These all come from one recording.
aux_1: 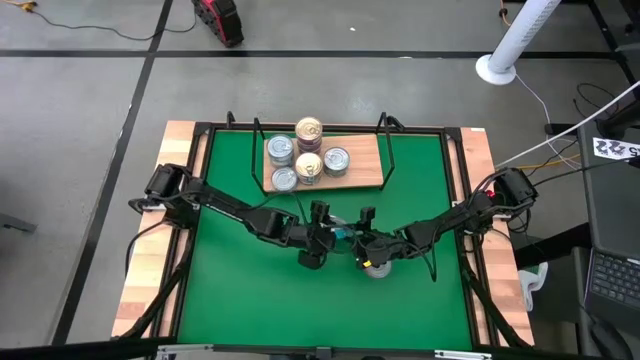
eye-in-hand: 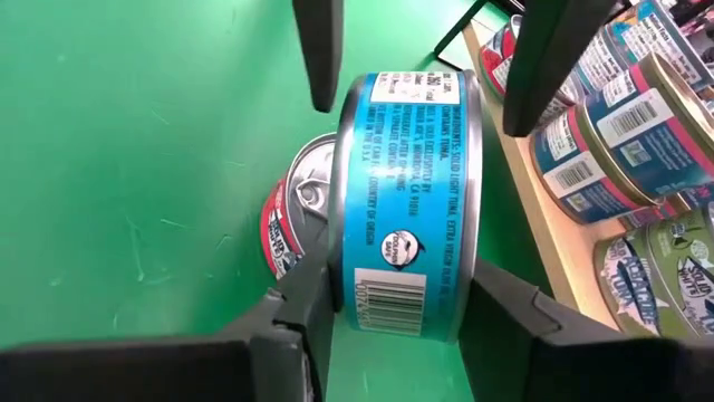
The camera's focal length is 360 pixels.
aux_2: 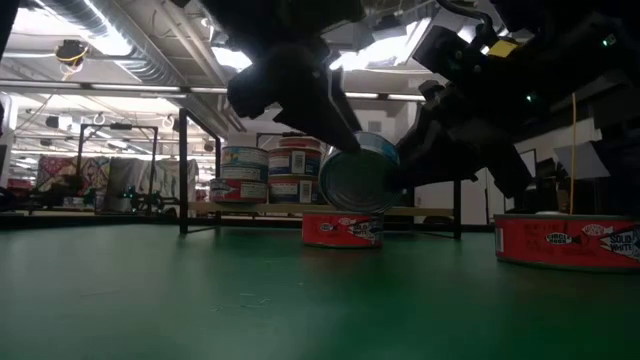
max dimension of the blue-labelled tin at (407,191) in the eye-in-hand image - 0.072 m
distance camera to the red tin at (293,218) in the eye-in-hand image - 0.143 m
